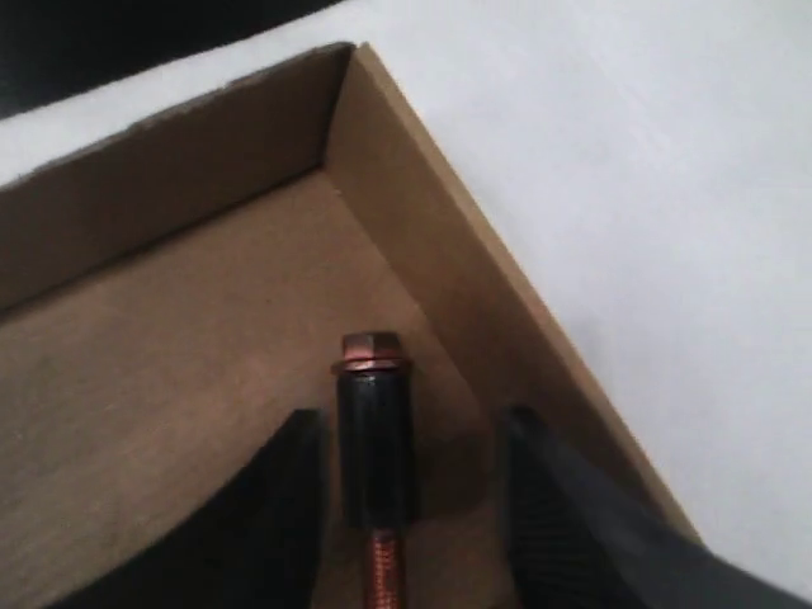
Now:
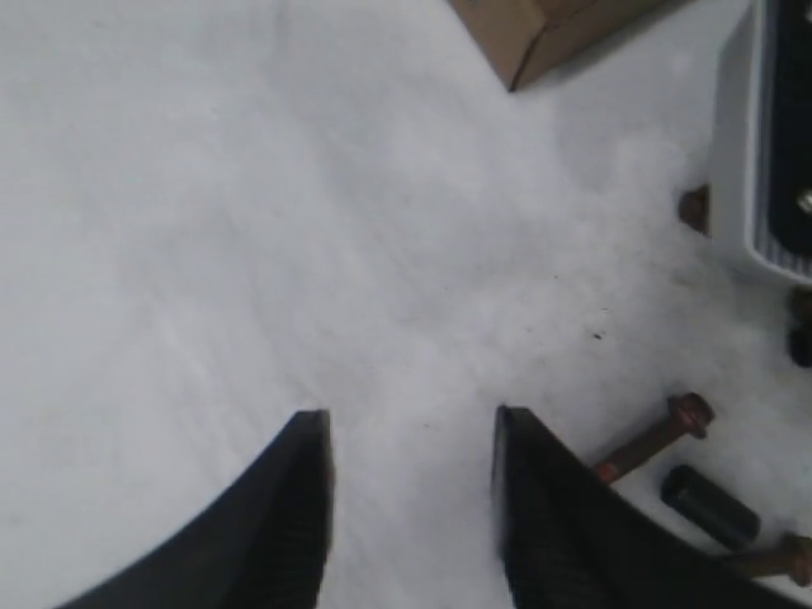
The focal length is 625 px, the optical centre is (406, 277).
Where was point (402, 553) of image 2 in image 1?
out of view
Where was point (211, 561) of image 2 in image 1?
on the gripper
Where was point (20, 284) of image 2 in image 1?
out of view
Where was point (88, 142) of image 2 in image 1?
out of view
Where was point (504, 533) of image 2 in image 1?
on the gripper
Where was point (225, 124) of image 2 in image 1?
out of view
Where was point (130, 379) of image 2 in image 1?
out of view
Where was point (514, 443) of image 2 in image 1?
on the gripper
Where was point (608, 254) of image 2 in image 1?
out of view
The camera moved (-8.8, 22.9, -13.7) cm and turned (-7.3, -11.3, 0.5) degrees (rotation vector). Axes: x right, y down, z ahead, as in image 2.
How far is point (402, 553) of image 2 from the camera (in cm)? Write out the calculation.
Same point in image 1: out of view, so can't triangulate
Depth by eye: about 25.1 cm
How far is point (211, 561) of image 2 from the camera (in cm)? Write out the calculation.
Same point in image 1: it moves with the camera, so can't triangulate
Depth by eye: about 7.0 cm
